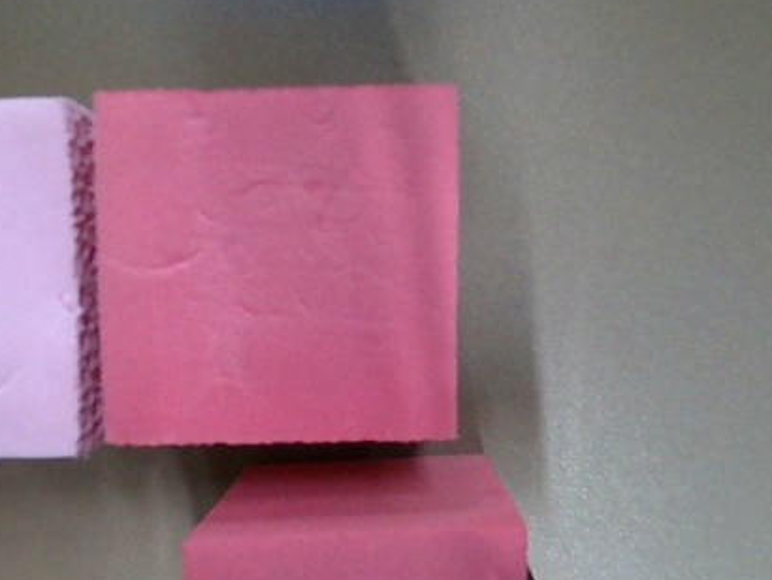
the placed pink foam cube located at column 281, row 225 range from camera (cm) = 12.0
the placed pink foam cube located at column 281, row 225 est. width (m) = 0.059
